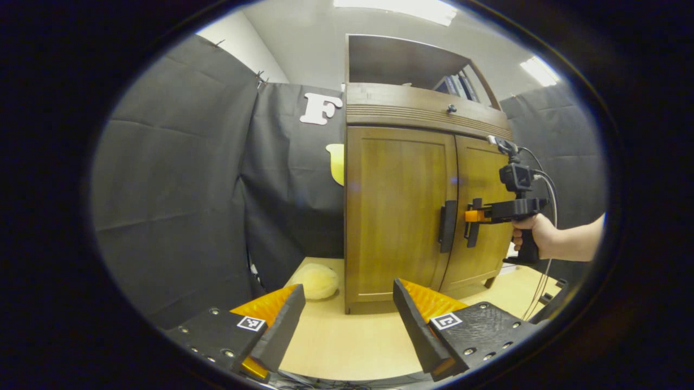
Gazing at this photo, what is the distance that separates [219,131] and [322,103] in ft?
2.047

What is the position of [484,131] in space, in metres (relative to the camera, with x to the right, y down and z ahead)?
(0.325, -0.176, 0.281)

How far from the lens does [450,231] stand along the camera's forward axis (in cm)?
28.9

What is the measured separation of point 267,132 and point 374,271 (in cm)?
83.2

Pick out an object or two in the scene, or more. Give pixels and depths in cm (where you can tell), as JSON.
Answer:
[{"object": "shoe cabinet", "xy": [423, 108], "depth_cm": 28.7}, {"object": "bench", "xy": [347, 346]}]

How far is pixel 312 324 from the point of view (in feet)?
1.023

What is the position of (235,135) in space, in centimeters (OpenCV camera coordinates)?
(-55.7, -35.7, 68.5)

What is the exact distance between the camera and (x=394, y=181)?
0.997ft

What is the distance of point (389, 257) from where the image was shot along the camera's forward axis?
1.054ft

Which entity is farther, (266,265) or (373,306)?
(266,265)

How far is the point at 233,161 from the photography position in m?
0.686

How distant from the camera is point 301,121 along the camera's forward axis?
840mm

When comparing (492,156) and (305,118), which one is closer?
(492,156)

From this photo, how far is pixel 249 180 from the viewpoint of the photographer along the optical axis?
74.7 cm

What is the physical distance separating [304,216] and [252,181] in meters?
0.322

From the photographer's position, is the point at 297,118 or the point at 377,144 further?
the point at 297,118

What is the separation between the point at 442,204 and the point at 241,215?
2.719 feet

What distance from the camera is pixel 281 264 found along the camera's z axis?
31.17 inches
